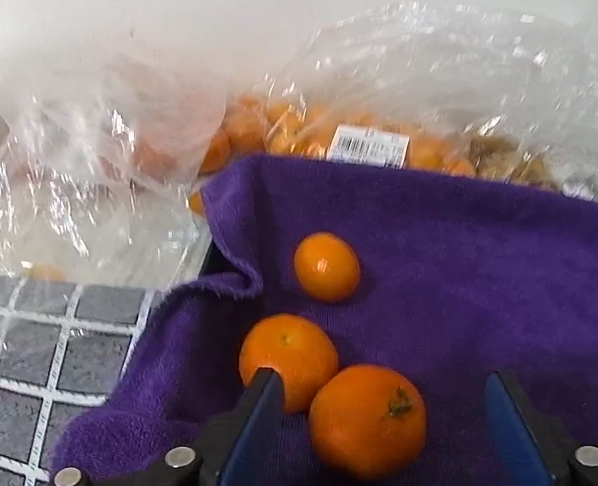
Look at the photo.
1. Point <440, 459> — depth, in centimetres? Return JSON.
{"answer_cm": 13.7}
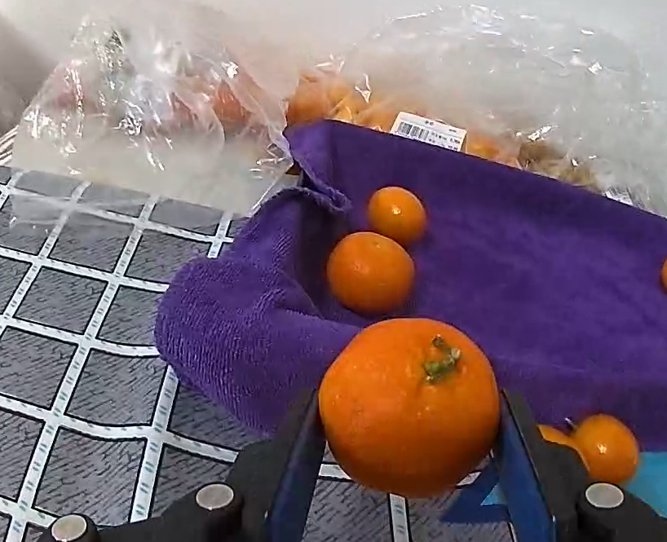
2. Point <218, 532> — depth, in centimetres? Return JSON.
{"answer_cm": 7.0}
